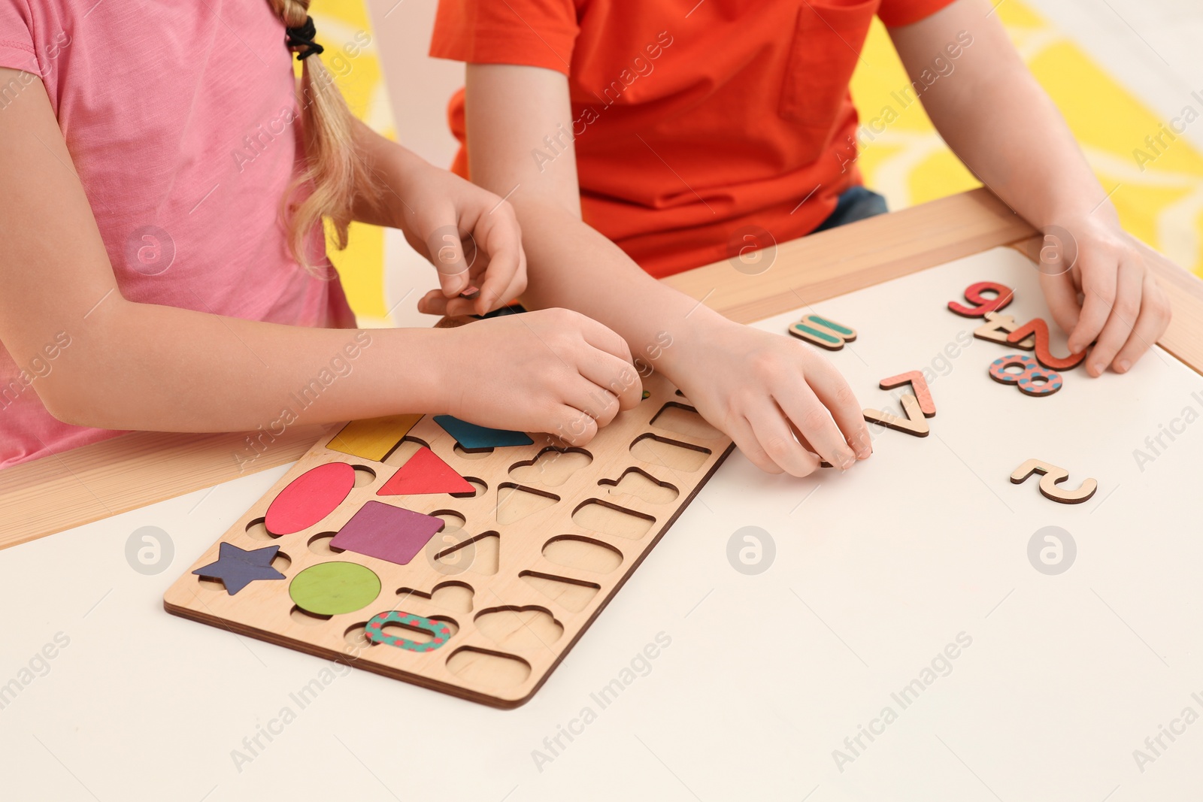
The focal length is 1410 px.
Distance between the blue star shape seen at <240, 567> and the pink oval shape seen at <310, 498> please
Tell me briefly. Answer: About 5.6 centimeters.
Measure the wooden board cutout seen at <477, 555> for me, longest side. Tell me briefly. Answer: 27.0 centimeters.
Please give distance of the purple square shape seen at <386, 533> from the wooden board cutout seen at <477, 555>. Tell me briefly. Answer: I'd say 4.7 centimeters.
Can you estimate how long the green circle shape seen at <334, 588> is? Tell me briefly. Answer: That's around 4.2 centimeters.
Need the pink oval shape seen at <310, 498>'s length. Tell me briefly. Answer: 5.3 centimeters, roughly.
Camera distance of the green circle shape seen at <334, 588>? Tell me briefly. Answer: Approximately 65.2 centimeters.
